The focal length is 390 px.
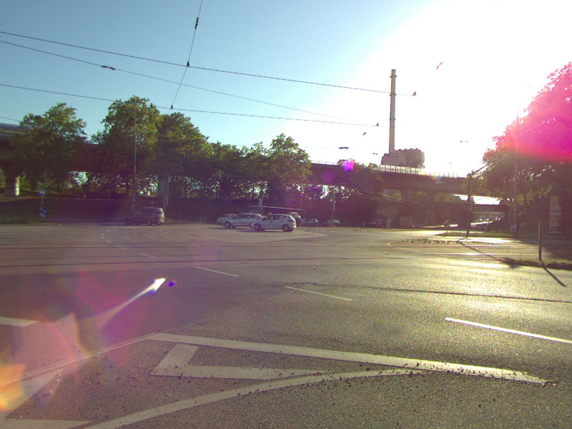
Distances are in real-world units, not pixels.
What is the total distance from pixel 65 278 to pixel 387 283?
20.5 feet

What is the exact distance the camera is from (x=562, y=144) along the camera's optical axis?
49055mm

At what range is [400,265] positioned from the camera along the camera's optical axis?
34.5 ft

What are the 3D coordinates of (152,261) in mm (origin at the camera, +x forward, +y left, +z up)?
(9834, 3467, -1169)

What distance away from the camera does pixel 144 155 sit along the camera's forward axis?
56.1 metres

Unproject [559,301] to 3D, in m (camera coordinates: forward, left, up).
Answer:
(6.74, -4.64, -1.42)

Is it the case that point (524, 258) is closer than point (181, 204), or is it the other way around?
point (524, 258)

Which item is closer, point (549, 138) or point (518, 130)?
point (549, 138)

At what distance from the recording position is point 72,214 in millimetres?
55235

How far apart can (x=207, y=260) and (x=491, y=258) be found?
902 cm

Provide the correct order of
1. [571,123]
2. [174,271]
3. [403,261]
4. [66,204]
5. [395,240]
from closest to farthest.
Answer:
[174,271], [403,261], [395,240], [571,123], [66,204]

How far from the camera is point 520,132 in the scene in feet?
173

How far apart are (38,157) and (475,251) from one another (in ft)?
209

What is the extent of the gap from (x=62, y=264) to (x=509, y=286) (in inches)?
390

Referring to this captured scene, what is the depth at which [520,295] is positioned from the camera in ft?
23.9

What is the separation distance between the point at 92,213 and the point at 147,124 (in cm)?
1588

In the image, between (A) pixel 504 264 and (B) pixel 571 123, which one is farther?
(B) pixel 571 123

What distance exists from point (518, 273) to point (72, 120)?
67390 mm

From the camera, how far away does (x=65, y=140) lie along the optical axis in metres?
59.5

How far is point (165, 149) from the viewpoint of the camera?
56.3 m

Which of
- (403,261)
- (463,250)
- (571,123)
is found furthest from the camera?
(571,123)

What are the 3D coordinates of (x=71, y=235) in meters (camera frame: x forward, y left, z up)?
(17.72, 10.10, -0.95)

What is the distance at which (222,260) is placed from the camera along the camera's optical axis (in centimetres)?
1065
